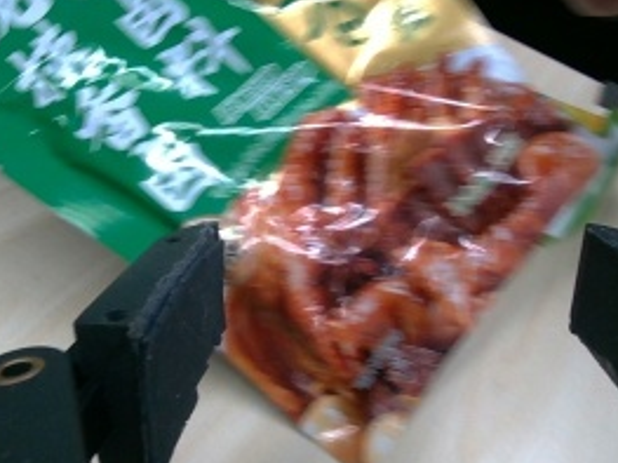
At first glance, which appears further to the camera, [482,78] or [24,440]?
[482,78]

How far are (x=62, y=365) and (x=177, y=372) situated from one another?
0.018 meters

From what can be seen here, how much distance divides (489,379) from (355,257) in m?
0.085

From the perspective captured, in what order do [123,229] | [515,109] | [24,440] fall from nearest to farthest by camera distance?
[24,440]
[123,229]
[515,109]

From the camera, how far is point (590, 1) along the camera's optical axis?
0.708 feet

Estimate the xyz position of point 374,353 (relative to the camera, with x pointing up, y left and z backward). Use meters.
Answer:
(-0.041, -0.023, -0.172)

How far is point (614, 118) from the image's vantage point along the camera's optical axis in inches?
11.14

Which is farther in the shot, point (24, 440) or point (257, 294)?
point (257, 294)

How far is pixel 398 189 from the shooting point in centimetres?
17.9

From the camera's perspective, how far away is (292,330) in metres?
0.173

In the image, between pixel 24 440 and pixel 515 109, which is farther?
pixel 515 109

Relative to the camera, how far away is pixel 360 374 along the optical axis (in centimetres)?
17.2

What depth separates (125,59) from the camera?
0.578 ft

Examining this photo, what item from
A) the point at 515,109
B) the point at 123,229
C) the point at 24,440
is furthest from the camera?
the point at 515,109

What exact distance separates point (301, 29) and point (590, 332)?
0.142 m

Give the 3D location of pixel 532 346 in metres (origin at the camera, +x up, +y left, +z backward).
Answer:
(-0.051, -0.100, -0.219)

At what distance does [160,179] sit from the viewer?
0.171m

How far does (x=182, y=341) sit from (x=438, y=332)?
0.114 meters

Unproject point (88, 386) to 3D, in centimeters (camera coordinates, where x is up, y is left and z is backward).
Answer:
(-2.0, 2.8, -6.9)

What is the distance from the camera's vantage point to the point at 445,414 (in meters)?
0.193

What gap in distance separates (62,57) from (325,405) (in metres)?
0.146

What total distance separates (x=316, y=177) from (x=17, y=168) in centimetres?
9.5

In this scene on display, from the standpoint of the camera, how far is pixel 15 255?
213 mm
